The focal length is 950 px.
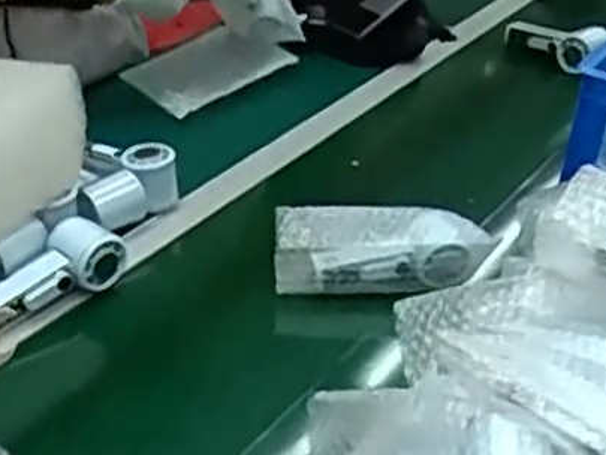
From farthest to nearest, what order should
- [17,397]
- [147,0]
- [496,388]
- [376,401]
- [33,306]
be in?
[147,0] > [17,397] > [33,306] > [376,401] > [496,388]

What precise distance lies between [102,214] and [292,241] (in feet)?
0.675

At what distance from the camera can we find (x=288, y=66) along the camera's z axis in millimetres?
1313

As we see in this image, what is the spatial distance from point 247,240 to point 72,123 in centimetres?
24.9

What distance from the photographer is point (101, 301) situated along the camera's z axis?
2.987 feet

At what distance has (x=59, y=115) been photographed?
0.893m

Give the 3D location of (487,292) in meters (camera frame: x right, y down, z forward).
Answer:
(0.148, 0.053, 0.773)

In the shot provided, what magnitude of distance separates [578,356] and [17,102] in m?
0.545

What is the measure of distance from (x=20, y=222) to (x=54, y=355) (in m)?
0.140

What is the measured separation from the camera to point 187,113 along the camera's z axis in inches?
45.96

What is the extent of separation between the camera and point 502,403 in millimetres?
603

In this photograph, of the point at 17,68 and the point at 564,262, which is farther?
the point at 17,68

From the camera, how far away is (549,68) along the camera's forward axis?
134.4 centimetres

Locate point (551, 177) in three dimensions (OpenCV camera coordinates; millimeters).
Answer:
(297, -60, 1149)

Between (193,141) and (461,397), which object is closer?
(461,397)

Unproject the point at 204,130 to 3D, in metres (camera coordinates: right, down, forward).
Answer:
(-0.128, -0.126, 1.228)

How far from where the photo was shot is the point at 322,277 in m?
0.901

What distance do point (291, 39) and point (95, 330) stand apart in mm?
531

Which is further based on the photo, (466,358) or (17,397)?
(17,397)

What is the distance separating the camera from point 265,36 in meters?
1.268

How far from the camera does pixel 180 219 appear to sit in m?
1.017

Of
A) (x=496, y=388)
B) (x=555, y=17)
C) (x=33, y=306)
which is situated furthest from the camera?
(x=555, y=17)

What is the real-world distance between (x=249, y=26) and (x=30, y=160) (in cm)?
45.7
